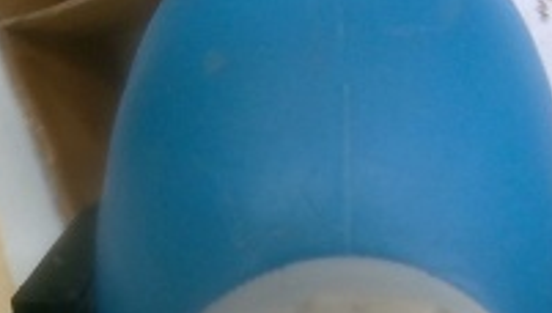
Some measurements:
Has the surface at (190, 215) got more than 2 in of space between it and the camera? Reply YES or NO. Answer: YES
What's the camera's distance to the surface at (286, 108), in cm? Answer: 8.1 cm
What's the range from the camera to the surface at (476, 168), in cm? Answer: 8.1 cm
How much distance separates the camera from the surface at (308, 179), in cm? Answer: 7.7 cm
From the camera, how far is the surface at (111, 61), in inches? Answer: 15.1 in
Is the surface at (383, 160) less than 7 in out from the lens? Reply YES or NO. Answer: YES
